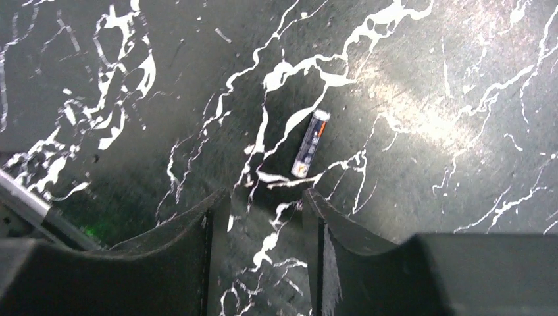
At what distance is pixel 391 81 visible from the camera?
16.5 centimetres

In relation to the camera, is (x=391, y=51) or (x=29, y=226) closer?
(x=391, y=51)

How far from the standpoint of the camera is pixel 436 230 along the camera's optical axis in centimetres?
17.9

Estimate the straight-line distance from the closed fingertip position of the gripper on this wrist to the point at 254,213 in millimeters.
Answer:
52

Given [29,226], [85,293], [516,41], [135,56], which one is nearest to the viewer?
[85,293]

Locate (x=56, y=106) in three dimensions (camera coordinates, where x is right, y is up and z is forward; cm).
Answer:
(-16.3, 4.0, 20.6)

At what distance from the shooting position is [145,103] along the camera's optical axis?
0.194 metres

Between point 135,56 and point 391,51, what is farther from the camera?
point 135,56

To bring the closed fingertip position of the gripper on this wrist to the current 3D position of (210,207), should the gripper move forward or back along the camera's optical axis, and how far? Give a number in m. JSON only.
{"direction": "back", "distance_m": 0.040}

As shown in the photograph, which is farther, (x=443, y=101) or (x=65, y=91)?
(x=65, y=91)

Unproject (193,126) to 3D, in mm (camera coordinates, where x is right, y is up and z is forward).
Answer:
(-58, 23, 191)

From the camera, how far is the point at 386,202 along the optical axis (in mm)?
180

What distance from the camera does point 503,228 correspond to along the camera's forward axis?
0.171m

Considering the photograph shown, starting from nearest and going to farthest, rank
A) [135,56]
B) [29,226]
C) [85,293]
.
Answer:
[85,293] → [135,56] → [29,226]

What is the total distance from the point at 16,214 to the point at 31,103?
92mm

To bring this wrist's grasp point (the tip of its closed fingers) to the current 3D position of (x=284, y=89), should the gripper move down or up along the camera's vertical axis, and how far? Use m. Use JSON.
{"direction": "up", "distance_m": 0.062}

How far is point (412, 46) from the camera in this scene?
15.9 cm

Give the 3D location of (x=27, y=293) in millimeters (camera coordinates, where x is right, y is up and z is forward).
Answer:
(-29, -15, 32)

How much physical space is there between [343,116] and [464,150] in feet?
0.240

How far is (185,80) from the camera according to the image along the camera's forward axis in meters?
0.186

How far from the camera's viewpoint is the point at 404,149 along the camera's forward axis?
6.76 inches

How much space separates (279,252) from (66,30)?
211mm

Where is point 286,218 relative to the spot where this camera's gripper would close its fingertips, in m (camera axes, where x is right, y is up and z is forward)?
(0.013, -0.022, 0.045)

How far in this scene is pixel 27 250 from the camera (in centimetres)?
3.3

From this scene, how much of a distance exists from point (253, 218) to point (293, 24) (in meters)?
0.127

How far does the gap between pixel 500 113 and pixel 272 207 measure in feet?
0.479

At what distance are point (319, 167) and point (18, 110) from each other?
0.228 meters
